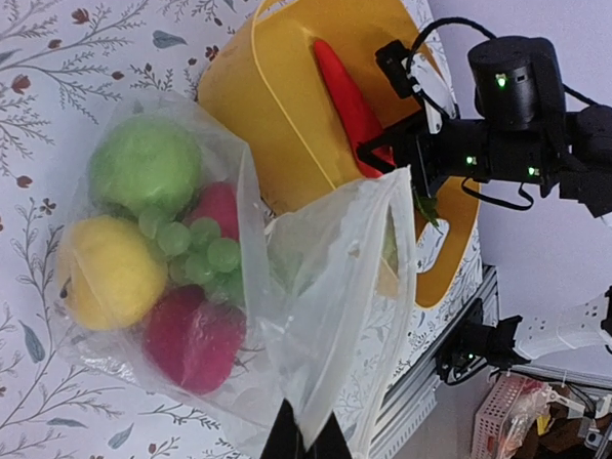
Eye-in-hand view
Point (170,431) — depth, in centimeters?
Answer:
26.4 cm
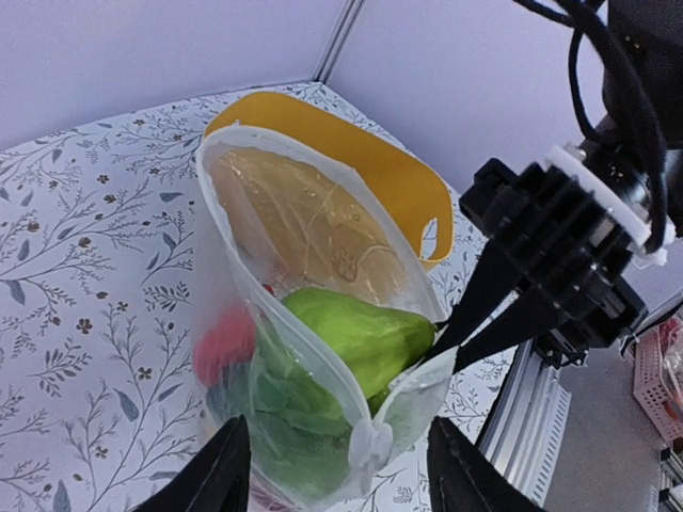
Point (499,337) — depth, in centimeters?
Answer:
14.0 cm
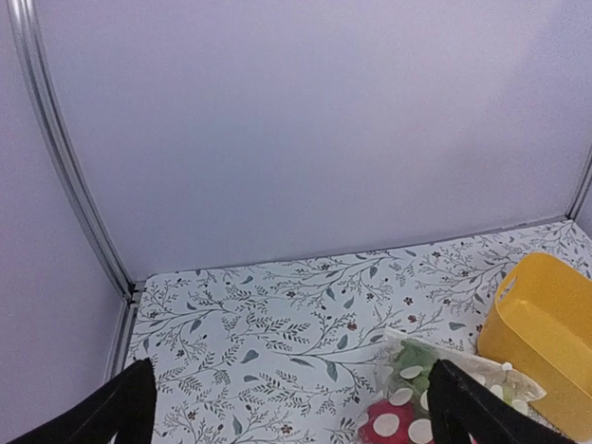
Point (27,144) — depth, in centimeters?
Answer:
35.5 cm
